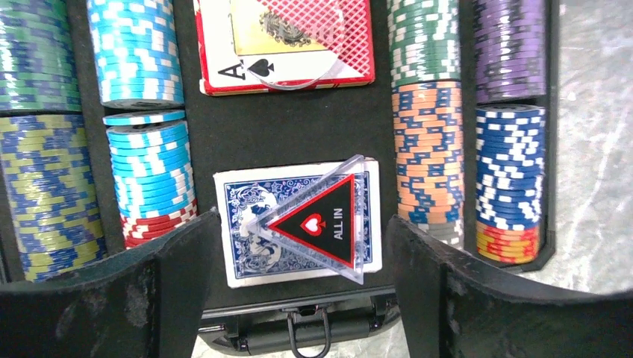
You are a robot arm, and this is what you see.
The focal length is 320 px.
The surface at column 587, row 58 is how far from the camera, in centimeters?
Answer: About 25.3 centimeters from the camera.
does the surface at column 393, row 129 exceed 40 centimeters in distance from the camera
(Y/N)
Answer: N.
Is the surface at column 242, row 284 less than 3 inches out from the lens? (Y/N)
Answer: N.
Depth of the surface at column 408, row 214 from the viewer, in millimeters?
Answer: Estimated at 187 millimeters.
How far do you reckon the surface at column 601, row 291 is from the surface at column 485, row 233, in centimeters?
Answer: Best guess: 18.3 centimeters.
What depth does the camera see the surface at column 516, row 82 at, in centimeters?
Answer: 17.6 centimeters, roughly.
